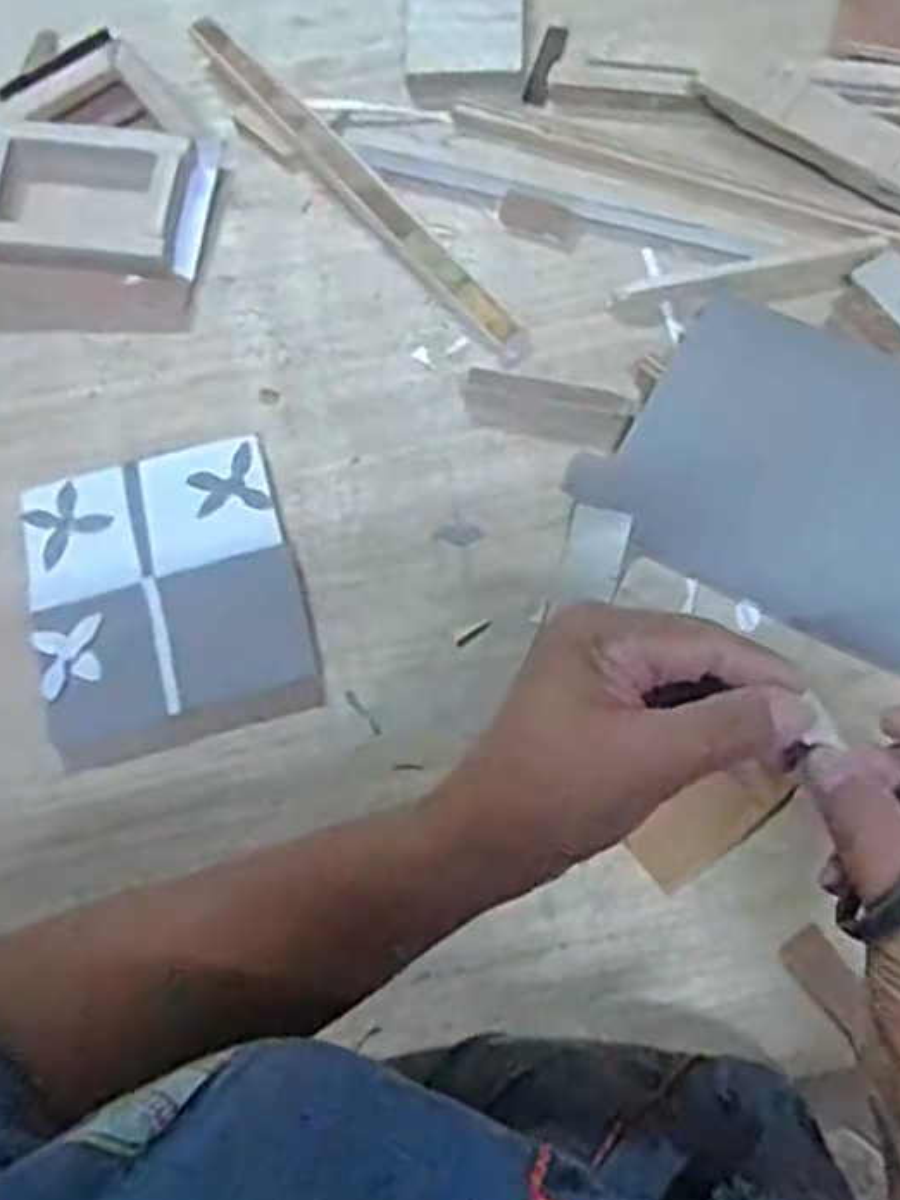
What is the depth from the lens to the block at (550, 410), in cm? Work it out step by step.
Opposite edges: (462, 395), (631, 426)
Physical size across the line of sight ≈ 9.2 cm
Apparent size = √((631 - 462)² + (426 - 395)²) = 172 px
Focal length ≈ 1080 px
Depth = focal length · physical size / apparent size = 1080 · 9.2 / 172 = 57.8 cm
